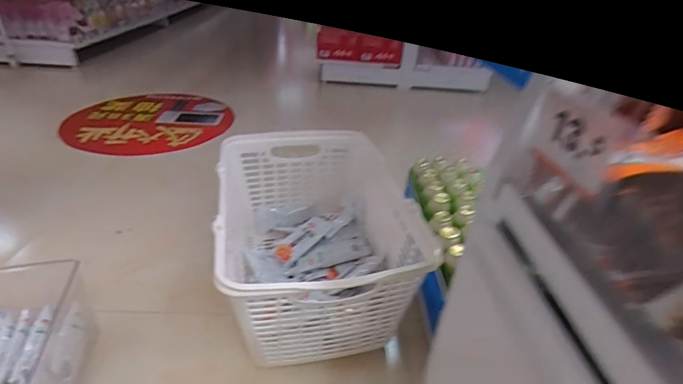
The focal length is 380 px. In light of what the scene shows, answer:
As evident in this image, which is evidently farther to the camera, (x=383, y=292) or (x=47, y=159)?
(x=47, y=159)

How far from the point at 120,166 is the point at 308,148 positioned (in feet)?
2.372

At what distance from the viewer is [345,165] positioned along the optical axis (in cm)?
84.6

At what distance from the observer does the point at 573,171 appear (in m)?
0.281

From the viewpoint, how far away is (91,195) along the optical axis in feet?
3.861

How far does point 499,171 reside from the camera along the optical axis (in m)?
0.384

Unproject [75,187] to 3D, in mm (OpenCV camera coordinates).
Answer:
(-827, -14, 1176)

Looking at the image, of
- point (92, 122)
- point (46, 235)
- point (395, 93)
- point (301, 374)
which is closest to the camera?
point (301, 374)

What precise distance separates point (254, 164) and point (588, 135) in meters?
0.666

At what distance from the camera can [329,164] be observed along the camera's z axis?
847 millimetres

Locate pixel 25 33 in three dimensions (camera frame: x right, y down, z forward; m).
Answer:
(-1.498, -0.753, 1.789)

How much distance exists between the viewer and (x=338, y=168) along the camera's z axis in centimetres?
84.3

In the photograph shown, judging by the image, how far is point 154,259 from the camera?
1.088 metres

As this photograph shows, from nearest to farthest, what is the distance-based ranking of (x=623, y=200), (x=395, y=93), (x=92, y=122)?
1. (x=623, y=200)
2. (x=92, y=122)
3. (x=395, y=93)

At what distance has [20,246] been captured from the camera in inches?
42.56

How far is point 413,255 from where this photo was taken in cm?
58.1

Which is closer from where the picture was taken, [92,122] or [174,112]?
[92,122]

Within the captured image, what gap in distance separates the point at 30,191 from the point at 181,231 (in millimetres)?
495

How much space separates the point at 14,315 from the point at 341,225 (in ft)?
1.817

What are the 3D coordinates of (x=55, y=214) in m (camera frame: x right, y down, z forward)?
(-0.864, 0.069, 1.141)

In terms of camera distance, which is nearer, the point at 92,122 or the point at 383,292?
the point at 383,292

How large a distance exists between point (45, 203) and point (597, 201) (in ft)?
4.559

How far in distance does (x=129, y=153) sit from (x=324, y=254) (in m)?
0.852
